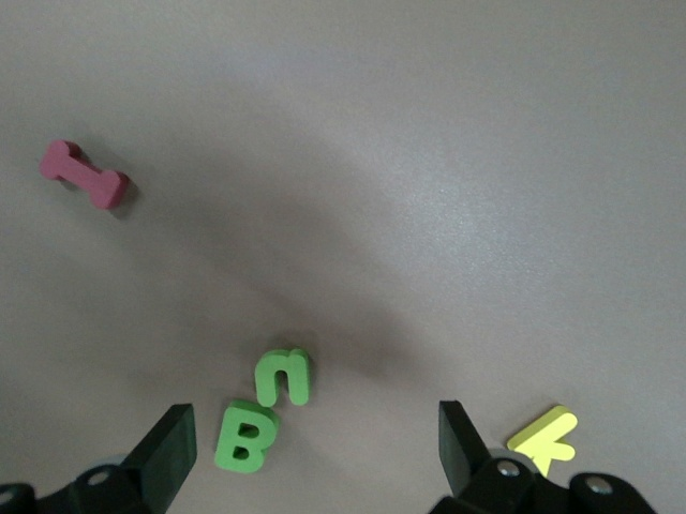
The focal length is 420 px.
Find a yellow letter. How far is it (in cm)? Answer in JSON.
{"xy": [545, 439], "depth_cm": 18.6}
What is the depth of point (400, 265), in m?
0.18
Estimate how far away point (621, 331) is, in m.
0.19
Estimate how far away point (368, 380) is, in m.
0.19
